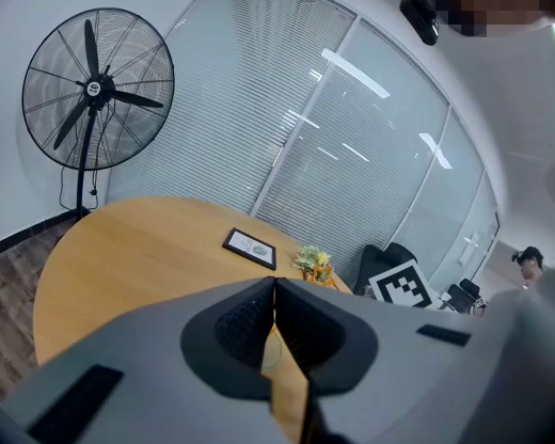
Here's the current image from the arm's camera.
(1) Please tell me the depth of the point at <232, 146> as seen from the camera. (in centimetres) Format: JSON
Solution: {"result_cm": 84.5}
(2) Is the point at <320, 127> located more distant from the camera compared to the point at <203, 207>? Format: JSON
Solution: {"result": true}
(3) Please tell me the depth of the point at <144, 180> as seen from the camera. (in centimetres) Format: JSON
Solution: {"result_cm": 85.8}
